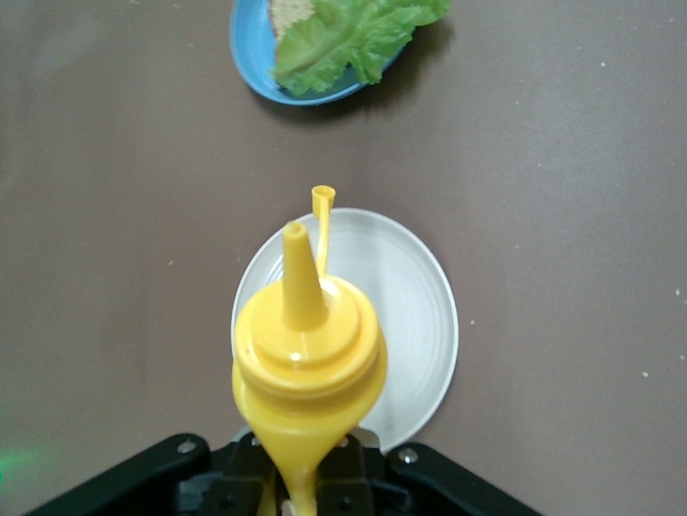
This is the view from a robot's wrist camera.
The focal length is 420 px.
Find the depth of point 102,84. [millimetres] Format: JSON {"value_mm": 515}
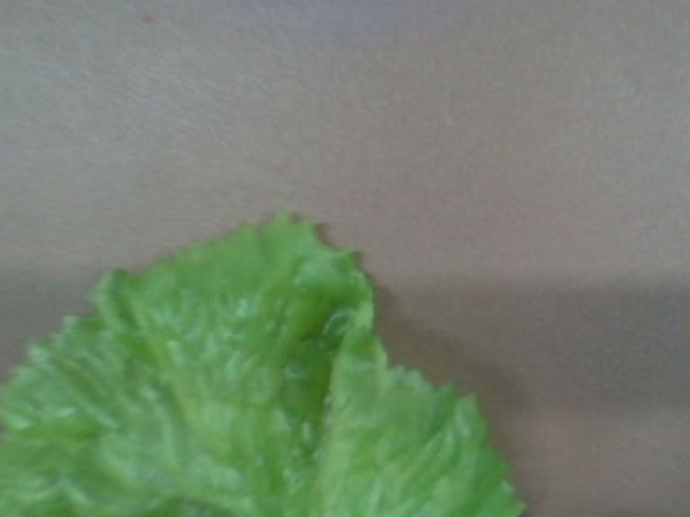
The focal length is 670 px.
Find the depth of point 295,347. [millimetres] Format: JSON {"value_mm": 151}
